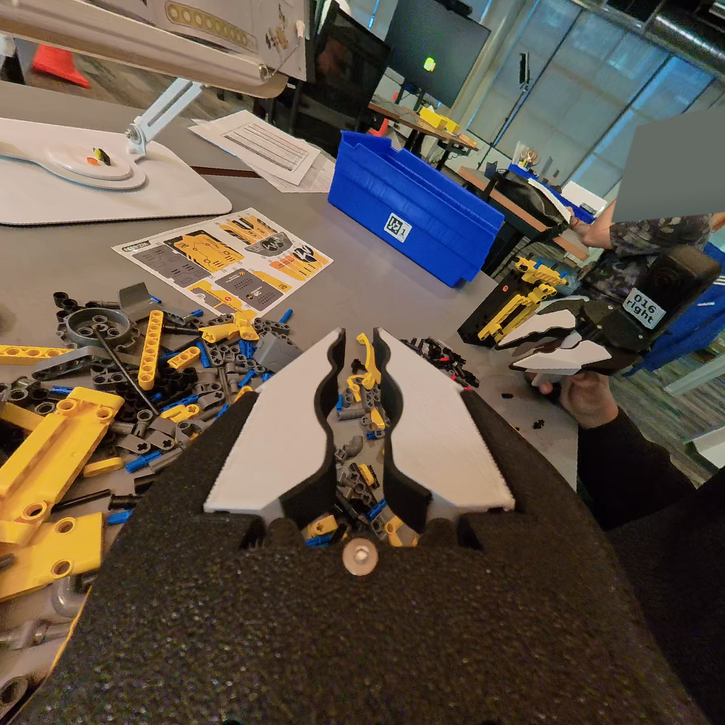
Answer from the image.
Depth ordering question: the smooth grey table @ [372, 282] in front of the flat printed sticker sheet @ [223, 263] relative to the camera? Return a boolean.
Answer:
false
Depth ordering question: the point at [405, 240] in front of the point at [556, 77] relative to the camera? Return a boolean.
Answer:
true
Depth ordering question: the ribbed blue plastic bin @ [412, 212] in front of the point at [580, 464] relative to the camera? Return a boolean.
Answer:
false
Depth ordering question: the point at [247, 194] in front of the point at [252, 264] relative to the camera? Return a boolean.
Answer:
false
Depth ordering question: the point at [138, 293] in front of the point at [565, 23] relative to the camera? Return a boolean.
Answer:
true
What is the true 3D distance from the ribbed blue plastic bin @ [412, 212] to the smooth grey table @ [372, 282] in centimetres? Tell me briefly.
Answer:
Approximately 15.3cm.
